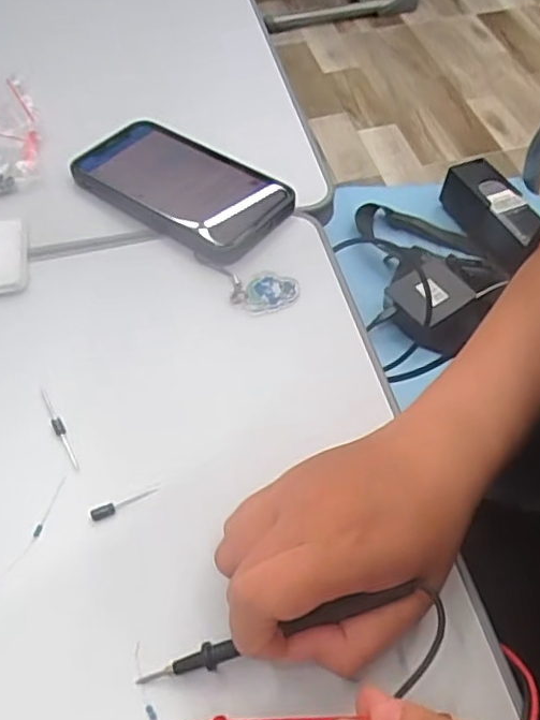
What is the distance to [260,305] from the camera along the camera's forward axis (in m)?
0.39

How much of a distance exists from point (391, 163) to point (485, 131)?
211 mm

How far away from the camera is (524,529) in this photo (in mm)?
331

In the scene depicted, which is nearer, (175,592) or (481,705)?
(481,705)

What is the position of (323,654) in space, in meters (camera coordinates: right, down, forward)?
(0.021, 0.116, 0.254)

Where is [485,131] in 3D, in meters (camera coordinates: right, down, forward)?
(0.461, -0.488, 1.383)

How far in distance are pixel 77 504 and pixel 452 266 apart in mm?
540

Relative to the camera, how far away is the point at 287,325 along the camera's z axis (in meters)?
0.39

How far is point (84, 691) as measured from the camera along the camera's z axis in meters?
0.27

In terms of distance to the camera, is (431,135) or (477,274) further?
(431,135)

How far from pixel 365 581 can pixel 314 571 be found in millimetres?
22

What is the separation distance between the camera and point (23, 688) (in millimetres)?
271

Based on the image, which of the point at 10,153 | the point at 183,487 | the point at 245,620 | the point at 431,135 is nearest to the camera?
the point at 245,620

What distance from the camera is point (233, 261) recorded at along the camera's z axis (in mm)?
405

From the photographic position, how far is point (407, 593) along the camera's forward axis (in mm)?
262

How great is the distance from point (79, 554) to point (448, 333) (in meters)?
0.49

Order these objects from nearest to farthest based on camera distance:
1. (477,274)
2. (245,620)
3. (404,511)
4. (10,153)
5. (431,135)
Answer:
1. (245,620)
2. (404,511)
3. (10,153)
4. (477,274)
5. (431,135)

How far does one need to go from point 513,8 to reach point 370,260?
116.8cm

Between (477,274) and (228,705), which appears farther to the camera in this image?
(477,274)

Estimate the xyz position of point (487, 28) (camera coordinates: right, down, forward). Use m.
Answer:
(0.507, -0.771, 1.508)

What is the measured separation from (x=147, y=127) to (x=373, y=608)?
0.37m

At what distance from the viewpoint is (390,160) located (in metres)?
1.41

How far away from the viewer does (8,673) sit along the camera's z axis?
10.85 inches
